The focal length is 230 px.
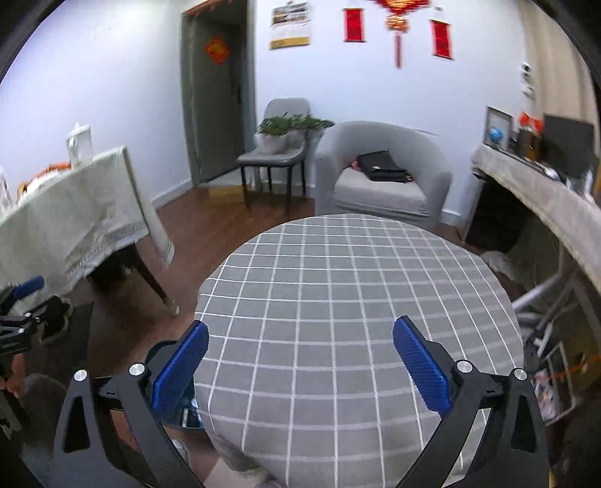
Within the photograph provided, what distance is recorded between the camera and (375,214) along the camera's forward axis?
3.691ft

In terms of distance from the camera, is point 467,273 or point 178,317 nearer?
point 467,273

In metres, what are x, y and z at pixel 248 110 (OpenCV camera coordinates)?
(-0.691, -1.908, 2.617)

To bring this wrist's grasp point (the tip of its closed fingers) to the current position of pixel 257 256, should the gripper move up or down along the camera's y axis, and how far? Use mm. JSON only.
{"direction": "up", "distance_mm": 31}

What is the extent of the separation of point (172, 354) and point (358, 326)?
0.742 feet

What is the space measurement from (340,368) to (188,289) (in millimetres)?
1009

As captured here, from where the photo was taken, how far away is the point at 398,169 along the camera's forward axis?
1.174m

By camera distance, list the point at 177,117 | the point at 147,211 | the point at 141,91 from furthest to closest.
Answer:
the point at 177,117 > the point at 141,91 > the point at 147,211

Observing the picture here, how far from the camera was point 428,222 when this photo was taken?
1.054m

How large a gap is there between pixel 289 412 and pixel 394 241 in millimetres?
342

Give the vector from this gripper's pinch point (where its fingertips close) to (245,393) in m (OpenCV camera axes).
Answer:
(-0.055, 0.101, 0.063)

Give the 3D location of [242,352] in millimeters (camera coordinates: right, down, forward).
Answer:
(-63, 109, 232)

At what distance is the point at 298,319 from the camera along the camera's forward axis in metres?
0.271

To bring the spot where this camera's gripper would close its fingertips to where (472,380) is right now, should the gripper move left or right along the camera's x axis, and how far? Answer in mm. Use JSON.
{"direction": "right", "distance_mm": 57}

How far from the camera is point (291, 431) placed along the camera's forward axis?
16.0cm

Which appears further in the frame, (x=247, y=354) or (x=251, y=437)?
(x=247, y=354)

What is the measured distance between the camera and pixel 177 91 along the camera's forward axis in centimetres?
162.2

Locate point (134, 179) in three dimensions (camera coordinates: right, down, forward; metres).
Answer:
(-0.496, -0.220, 0.535)

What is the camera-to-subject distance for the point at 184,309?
3.044 feet

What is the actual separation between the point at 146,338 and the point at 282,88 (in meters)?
1.843

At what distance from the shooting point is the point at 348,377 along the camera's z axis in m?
0.206

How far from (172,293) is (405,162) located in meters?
1.529

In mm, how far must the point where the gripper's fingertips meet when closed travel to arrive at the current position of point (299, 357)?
124

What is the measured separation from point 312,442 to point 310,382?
0.065m

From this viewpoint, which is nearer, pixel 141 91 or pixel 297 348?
pixel 297 348

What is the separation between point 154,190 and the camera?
182.1 cm

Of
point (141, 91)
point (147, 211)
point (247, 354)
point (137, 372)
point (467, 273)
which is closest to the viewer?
point (137, 372)
